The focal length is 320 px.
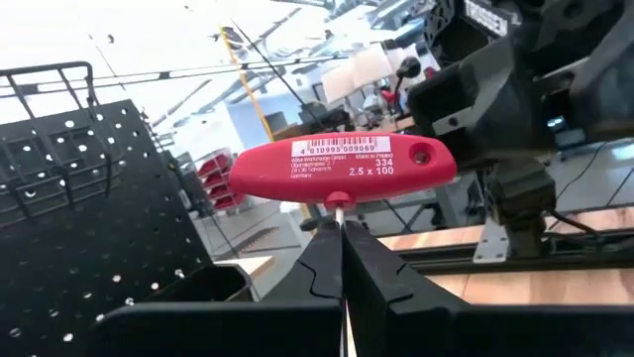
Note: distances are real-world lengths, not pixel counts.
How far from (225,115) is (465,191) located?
290.7 cm

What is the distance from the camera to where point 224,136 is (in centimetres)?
392.7

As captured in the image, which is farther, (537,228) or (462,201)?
(462,201)

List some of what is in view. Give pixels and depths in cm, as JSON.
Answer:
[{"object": "red plastic T-handle screwdriver", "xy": [342, 172], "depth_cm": 10.8}]

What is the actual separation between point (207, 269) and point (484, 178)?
41.7cm

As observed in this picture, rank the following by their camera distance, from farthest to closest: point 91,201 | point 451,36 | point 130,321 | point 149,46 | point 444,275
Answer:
1. point 149,46
2. point 444,275
3. point 451,36
4. point 91,201
5. point 130,321

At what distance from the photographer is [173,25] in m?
3.694

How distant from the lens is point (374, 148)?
0.111 m

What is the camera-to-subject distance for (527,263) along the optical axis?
0.481 meters

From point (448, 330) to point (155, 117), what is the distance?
13.457 ft

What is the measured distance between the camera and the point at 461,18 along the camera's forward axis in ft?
1.405

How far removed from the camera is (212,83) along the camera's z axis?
13.008 feet

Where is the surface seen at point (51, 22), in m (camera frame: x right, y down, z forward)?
(-2.569, -1.523, 3.043)

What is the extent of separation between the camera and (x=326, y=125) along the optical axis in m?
2.394

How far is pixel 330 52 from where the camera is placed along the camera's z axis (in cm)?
481.6

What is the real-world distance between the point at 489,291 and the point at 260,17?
4.576 metres

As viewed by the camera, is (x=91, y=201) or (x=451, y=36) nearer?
(x=91, y=201)

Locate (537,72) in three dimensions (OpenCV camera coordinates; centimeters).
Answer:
(10.8, -5.4, 15.8)
